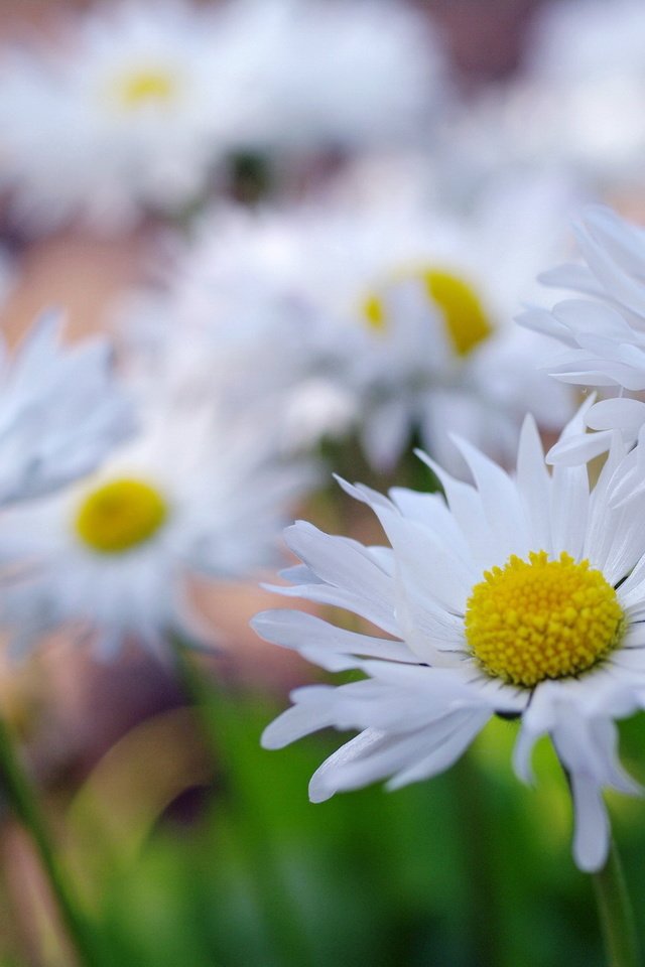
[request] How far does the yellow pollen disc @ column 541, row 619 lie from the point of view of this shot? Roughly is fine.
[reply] approx. 16 cm
